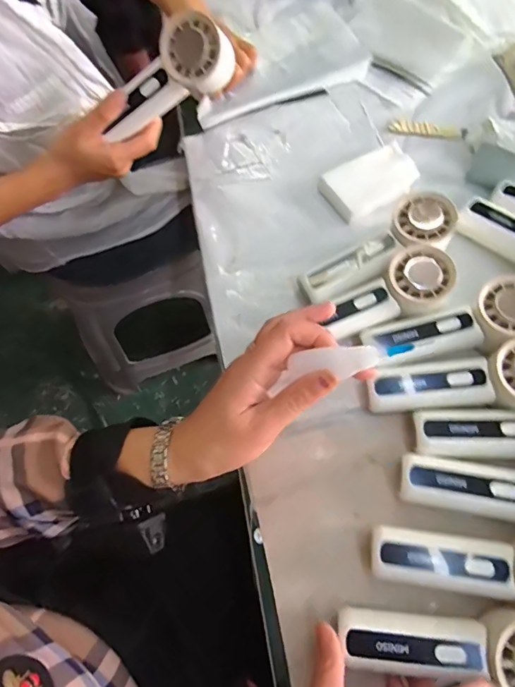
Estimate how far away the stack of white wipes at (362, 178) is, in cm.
47.3
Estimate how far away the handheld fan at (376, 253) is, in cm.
42.1
